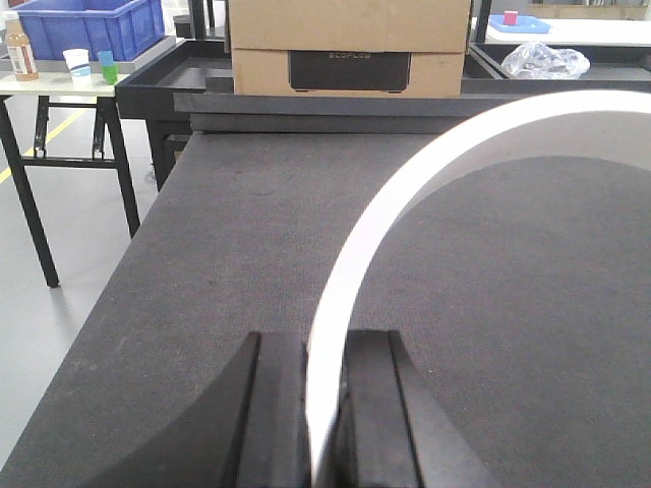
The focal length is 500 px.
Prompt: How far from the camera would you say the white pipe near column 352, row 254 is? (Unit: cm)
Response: 10.7

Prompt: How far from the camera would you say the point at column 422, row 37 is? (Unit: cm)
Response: 96.4

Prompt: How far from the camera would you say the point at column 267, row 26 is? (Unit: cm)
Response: 95.2

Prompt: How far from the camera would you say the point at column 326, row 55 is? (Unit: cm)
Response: 97.4

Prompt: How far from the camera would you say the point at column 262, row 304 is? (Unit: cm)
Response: 55.5

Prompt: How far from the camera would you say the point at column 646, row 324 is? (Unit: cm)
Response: 52.1

